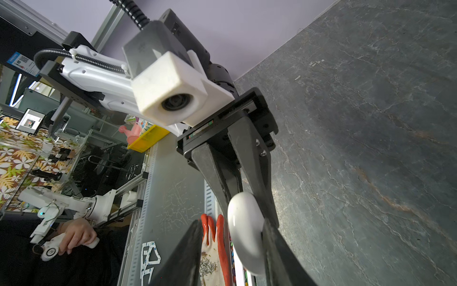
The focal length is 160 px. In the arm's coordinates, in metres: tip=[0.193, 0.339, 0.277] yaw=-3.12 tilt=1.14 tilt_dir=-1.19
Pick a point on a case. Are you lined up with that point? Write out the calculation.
Case: at (244, 230)
Spot straight below the gripper: (236, 229)
Offset right in the picture: about 0.005 m
Offset up in the picture: about 0.000 m
Picture right, in the arm's axes = (cos(yaw), sin(yaw)) = (cos(-3.12), sin(-3.12)) = (-1.000, -0.022)
Picture up, in the arm's axes = (-sin(yaw), cos(yaw)) = (0.022, -1.000)
Move = offset right * picture right + offset up * picture up = 0.005 * (-1.000, -0.022) + 0.000 * (0.022, -1.000) = (-0.005, 0.000) m
New position = tip + move = (0.193, 0.339) + (-0.005, 0.000) = (0.188, 0.339) m
Distance to move = sqrt((-0.005)^2 + 0.000^2) = 0.005 m
Lined up (within 0.02 m)? 0.005 < 0.02, so yes
